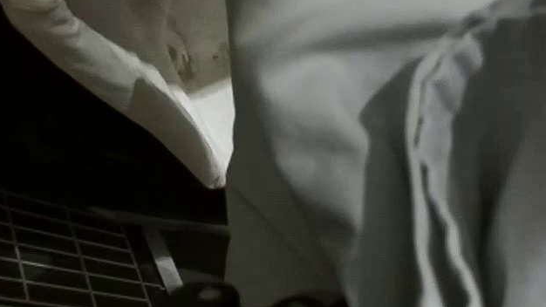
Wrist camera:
Which is at a greater distance from the camera, the white fabric liner at (58, 30) or the dark grid grille at (33, 246)? The dark grid grille
With the point at (44, 0) as zero, what's the depth of the point at (23, 228)? Roughly 42.2 cm
Can you measure the dark grid grille at (33, 246) to the point at (70, 214)? Roughly 9.2 cm
Would you say the point at (17, 255) lies more than 30 cm from where the camera is? (Y/N) Y
Please give distance of the white fabric liner at (58, 30) from the point at (17, 255). Roughly 43.7 cm
checking depth order, the point at (70, 214) or the point at (543, 220) nearer the camera? The point at (543, 220)
At what distance from the camera does the point at (113, 92) appear? Roughly 36.0 cm
